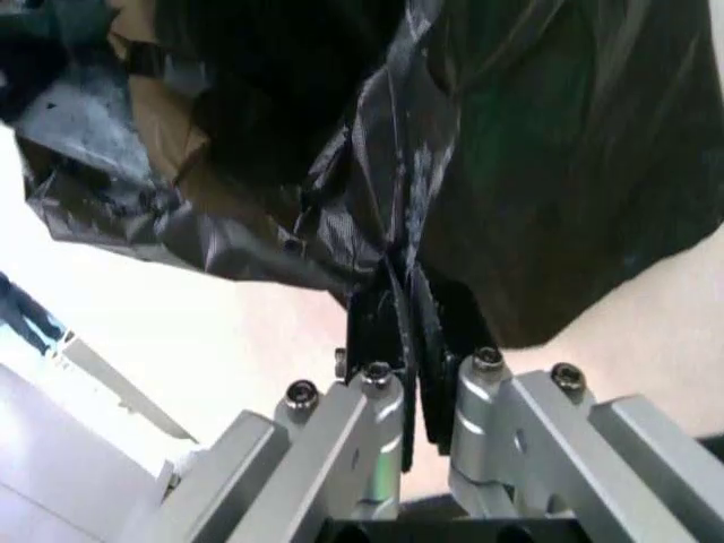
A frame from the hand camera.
Determine whether point (651, 332) or the garbage bag at (531, 171) is closer to the camera.

The garbage bag at (531, 171)

Determine whether point (27, 438) or point (569, 344) is closer to the camera.

Point (569, 344)

Determine whether point (593, 242) or point (287, 375) is closer to the camera.

Point (593, 242)

Determine whether point (577, 295) or point (422, 507) is closer to the camera.

Point (577, 295)

